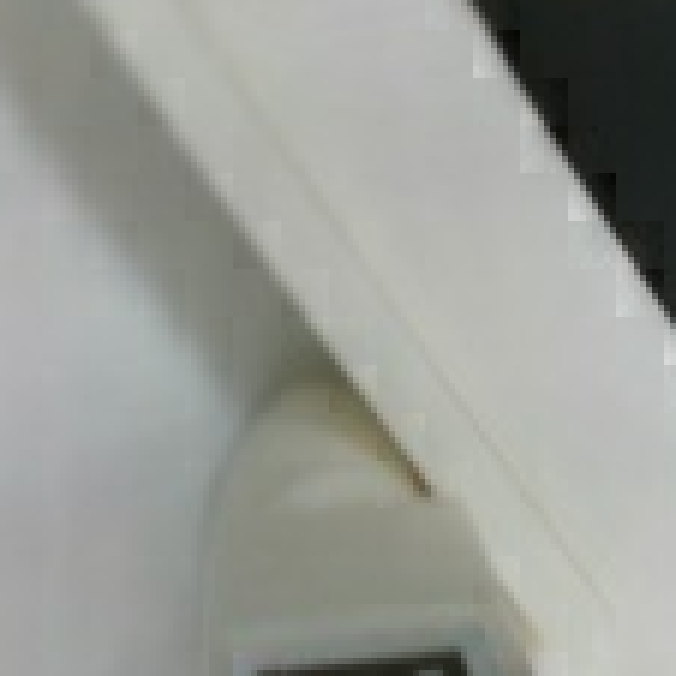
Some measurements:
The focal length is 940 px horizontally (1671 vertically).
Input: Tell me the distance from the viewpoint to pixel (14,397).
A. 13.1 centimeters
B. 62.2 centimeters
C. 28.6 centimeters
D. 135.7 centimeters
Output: A
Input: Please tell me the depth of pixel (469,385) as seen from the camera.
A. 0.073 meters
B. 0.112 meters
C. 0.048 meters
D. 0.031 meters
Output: B
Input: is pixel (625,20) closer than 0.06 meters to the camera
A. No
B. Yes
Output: A
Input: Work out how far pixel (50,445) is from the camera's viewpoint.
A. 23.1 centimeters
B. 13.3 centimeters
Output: B
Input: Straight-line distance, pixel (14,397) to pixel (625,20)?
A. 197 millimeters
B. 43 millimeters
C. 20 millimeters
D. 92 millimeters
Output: D
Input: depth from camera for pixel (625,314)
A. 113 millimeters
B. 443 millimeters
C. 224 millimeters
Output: A
